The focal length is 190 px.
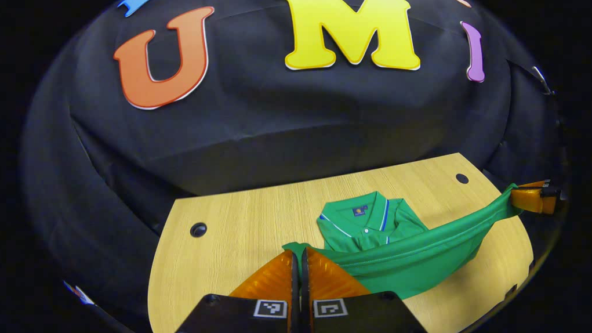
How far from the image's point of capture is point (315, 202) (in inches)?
18.33

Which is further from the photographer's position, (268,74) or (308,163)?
(308,163)

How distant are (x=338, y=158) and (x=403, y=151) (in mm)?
221

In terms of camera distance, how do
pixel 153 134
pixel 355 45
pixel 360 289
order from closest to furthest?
1. pixel 360 289
2. pixel 355 45
3. pixel 153 134

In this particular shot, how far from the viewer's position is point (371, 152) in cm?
50.6

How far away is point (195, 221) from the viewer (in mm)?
452

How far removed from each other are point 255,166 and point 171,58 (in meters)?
0.410

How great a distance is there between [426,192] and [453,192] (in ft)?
0.325

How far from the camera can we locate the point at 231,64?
340 mm

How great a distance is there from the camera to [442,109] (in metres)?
0.419

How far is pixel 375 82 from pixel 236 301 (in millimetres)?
499

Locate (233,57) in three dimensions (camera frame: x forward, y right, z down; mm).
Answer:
(332, -140, -277)

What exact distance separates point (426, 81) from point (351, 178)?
402 millimetres

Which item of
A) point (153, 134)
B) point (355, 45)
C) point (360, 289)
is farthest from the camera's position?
point (153, 134)

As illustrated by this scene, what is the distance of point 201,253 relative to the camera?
0.350 m

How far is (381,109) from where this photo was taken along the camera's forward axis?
42.4 cm

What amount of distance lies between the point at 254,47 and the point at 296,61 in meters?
0.102

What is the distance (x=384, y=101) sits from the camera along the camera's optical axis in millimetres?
411

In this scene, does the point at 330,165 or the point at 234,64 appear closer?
the point at 234,64

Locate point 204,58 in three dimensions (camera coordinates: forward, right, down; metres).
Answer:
(0.319, -0.210, -0.282)

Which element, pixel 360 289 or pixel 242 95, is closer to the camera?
pixel 360 289

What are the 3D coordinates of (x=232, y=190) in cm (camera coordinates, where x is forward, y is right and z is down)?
(54.7, -19.8, 8.3)

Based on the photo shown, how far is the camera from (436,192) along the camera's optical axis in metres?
0.408
